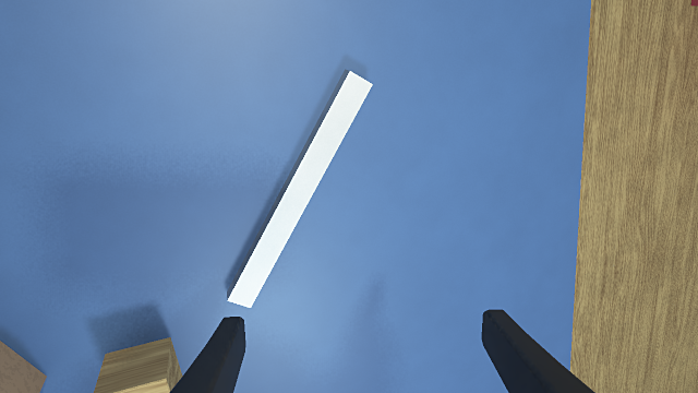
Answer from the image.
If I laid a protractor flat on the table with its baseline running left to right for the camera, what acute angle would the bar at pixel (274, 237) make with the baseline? 60°
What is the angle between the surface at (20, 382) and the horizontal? 90°
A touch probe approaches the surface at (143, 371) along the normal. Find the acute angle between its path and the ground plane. 0°
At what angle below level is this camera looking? 64°
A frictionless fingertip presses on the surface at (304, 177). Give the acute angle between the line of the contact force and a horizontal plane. 90°
